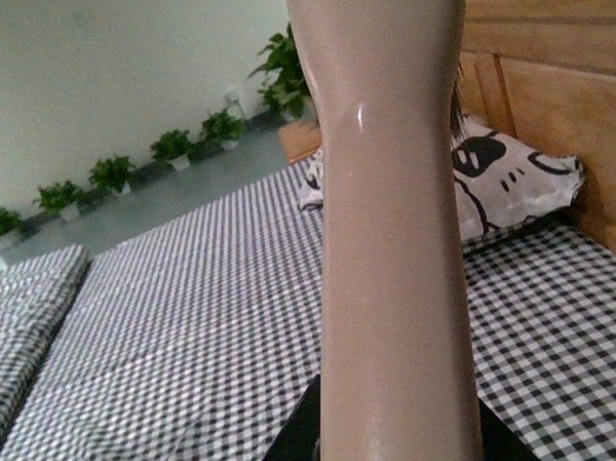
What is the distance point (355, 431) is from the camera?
0.246 feet

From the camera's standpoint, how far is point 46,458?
829 mm

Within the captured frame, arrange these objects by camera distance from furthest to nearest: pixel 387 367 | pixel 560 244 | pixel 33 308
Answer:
pixel 33 308 > pixel 560 244 > pixel 387 367

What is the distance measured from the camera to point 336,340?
0.085m

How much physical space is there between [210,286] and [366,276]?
3.520 ft

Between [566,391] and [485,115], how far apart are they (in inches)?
22.53

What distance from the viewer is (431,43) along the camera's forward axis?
105mm

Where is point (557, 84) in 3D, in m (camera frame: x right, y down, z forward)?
(0.323, -0.188, 0.707)

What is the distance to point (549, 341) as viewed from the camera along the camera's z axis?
615 mm

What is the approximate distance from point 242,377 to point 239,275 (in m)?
0.338

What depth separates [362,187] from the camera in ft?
0.310

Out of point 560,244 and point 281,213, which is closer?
point 560,244

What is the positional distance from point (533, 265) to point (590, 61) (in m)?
0.277

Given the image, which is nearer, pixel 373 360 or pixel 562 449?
pixel 373 360

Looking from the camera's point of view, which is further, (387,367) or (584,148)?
(584,148)

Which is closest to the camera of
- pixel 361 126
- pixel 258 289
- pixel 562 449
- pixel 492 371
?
pixel 361 126

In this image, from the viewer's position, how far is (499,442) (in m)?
0.077

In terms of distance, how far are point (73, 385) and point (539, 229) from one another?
84.7 cm

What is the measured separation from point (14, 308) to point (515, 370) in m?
1.173

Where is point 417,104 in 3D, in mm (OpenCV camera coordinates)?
(20, -23, 101)

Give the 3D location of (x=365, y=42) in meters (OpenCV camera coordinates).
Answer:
(0.011, -0.035, 0.106)

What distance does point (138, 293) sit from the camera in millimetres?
1266

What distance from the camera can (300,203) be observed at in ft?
4.192
